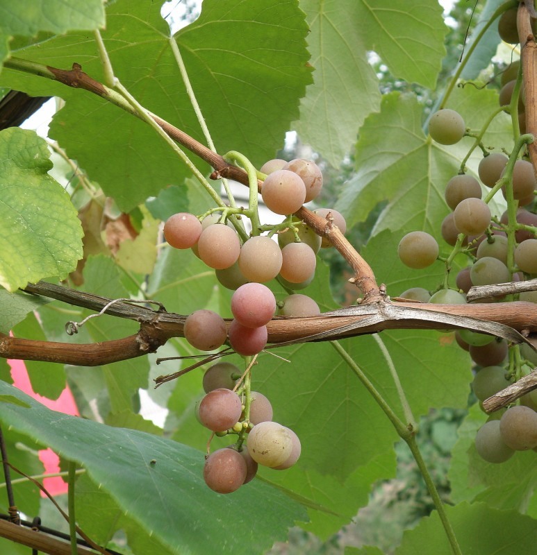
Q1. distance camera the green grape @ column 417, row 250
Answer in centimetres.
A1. 52.3 cm

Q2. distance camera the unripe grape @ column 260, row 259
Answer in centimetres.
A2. 39.4 cm

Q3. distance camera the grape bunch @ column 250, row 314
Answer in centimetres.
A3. 38.0 cm

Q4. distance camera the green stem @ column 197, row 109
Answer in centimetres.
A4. 49.2 cm

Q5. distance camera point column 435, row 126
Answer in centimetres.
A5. 58.5 cm

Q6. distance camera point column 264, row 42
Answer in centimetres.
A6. 55.0 cm

